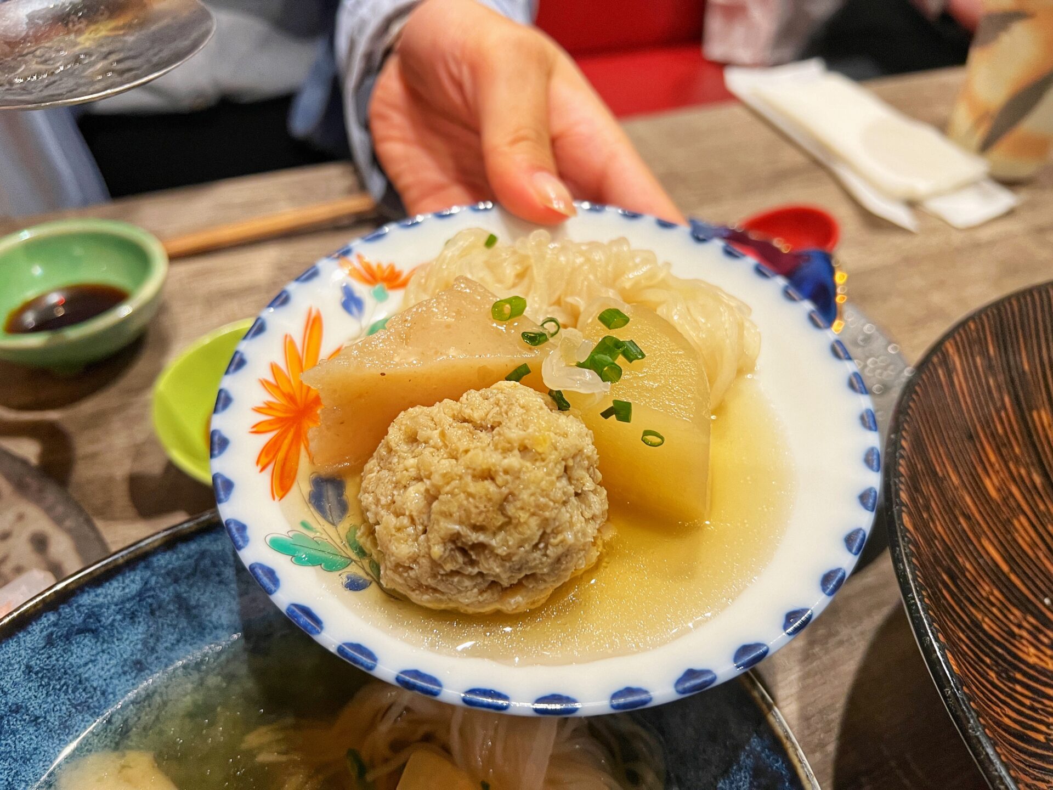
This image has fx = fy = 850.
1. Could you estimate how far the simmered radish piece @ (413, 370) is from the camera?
Its depth is about 18.5 cm.
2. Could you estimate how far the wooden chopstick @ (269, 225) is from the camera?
Its depth is about 33.1 cm.
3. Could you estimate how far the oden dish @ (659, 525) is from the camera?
Its depth is about 20.1 cm.
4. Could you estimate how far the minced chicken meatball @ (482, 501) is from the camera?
Its depth is about 16.3 cm.
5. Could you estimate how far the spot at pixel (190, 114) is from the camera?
Its depth is about 44.1 cm.
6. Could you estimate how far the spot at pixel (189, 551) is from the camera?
Its depth is about 21.1 cm.
